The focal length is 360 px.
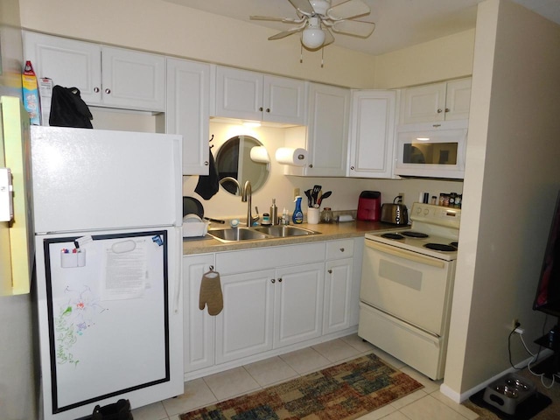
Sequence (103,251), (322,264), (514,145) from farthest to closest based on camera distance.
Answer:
(322,264), (514,145), (103,251)

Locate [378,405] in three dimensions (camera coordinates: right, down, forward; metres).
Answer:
(0.62, 1.24, 2.27)

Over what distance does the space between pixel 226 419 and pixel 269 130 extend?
225 cm

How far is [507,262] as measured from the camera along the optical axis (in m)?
2.41

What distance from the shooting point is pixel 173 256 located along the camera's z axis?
208 centimetres

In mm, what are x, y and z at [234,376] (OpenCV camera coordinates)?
(-321, 1164, 2510)

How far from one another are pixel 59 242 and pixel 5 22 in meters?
0.98

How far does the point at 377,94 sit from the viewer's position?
10.4ft

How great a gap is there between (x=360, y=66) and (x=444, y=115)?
912mm

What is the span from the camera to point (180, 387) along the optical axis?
2213mm

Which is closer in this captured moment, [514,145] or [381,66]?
[514,145]

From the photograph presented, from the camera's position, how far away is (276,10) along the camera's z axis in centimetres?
245

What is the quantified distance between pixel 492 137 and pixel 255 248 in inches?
64.6

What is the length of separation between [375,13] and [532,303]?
94.0 inches

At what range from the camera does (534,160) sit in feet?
7.98

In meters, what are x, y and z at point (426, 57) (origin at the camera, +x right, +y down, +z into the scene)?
(1.19, -1.24, 2.92)

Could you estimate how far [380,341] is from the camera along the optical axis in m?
2.88

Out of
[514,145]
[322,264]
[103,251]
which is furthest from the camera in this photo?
[322,264]

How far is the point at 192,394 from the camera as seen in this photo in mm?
2314

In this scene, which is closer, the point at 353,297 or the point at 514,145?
the point at 514,145

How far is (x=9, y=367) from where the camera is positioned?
3.75ft

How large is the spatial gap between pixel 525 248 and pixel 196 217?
7.65 ft
